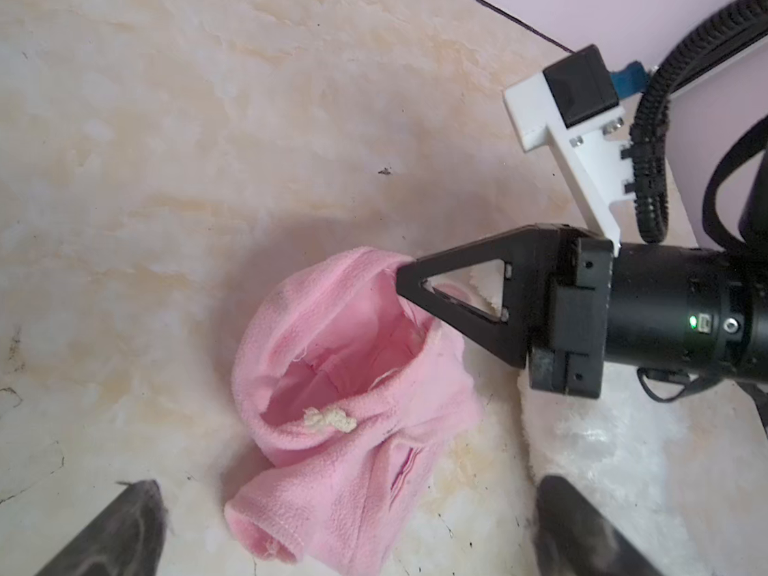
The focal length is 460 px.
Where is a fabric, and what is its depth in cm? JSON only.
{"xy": [347, 361], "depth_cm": 29.0}
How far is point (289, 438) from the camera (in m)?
0.240
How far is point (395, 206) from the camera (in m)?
0.400
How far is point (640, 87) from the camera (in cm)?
21.5
